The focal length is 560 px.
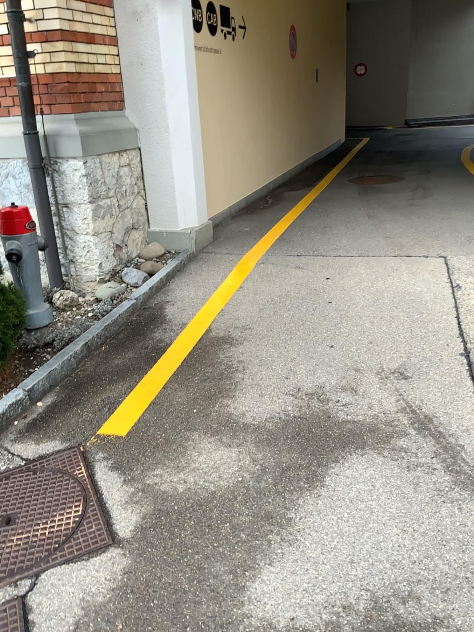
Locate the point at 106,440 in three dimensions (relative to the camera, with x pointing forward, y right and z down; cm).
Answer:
(268, -63, 60)

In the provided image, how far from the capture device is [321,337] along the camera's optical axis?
11.4 feet

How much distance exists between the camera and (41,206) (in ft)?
14.1

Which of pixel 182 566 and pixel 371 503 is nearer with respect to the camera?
pixel 182 566

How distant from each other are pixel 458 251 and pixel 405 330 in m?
1.63

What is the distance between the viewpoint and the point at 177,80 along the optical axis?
15.4 feet

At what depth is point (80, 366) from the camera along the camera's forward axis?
3348 mm

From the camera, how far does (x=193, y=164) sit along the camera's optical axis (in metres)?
4.96

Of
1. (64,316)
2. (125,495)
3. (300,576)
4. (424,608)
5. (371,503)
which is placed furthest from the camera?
(64,316)

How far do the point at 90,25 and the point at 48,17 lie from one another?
351 millimetres

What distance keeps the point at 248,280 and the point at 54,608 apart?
9.80 feet

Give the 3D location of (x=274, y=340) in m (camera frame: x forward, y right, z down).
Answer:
(3.48, 0.24, 0.15)

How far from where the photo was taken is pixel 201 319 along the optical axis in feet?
12.6

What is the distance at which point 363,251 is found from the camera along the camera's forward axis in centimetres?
488

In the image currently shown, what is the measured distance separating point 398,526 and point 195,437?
3.31ft

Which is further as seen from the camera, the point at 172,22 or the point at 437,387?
the point at 172,22

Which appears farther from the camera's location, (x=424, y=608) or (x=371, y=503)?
(x=371, y=503)

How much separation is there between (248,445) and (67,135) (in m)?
2.91

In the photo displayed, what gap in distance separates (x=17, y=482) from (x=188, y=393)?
3.10ft

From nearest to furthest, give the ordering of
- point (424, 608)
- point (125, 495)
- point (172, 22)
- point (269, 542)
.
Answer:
point (424, 608)
point (269, 542)
point (125, 495)
point (172, 22)

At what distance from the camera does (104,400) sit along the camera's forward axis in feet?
9.83

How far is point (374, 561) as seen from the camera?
1.89 m

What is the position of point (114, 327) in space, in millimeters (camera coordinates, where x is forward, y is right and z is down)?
(3796, -833, 77)
